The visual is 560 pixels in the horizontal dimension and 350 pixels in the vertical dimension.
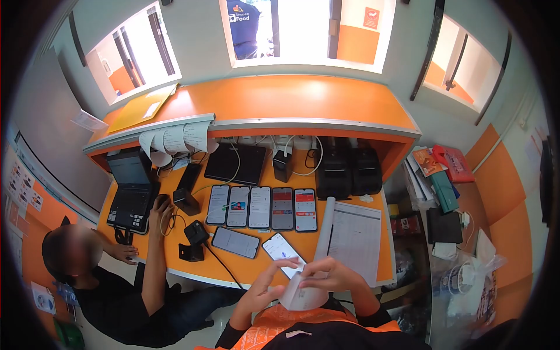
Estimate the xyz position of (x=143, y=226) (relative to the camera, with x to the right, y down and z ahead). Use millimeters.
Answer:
(-592, 195, 599)

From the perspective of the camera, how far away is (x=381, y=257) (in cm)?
51.9

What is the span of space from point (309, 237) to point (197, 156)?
623mm

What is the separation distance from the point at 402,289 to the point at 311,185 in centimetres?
108.4

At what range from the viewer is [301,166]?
74.5 centimetres

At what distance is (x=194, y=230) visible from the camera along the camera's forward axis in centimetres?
57.2

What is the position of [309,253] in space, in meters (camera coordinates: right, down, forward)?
(0.097, 0.236, 0.552)

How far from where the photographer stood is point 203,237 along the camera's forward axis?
560 millimetres

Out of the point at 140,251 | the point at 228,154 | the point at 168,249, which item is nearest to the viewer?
the point at 168,249

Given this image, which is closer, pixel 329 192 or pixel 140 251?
pixel 329 192

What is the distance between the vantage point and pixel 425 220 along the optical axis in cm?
59.7

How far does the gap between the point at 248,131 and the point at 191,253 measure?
0.440 metres

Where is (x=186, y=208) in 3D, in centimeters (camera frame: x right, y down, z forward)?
(-36.1, 10.6, 62.5)

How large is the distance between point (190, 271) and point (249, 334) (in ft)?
1.240

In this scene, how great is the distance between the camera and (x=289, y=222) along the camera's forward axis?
2.021 ft

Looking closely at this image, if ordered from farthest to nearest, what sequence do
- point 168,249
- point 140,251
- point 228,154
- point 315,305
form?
point 140,251, point 228,154, point 168,249, point 315,305

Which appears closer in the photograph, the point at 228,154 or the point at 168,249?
the point at 168,249

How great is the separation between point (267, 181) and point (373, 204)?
0.431m

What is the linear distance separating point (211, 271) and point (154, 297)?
260 millimetres

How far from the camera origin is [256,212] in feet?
2.093

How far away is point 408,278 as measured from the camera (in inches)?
35.90

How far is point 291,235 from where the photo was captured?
1.952 ft

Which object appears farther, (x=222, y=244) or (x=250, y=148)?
(x=250, y=148)
